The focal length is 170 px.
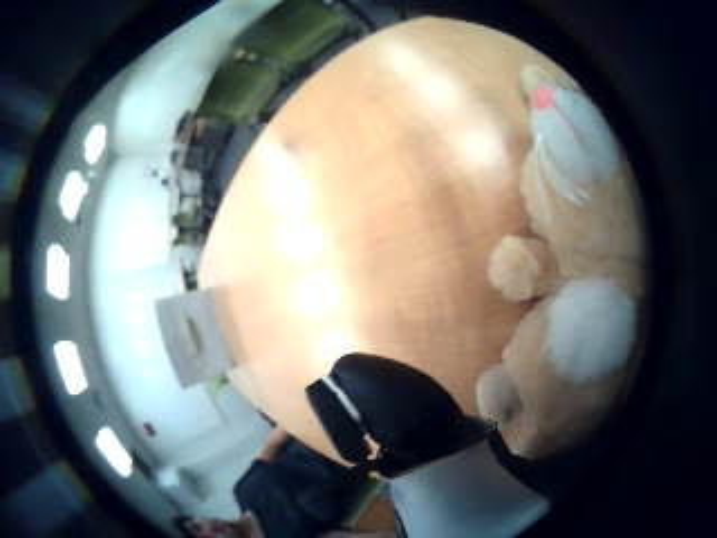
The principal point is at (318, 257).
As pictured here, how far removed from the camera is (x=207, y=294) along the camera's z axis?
39.4 cm

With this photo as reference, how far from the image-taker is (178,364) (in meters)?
0.287

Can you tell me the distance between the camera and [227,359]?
375 mm
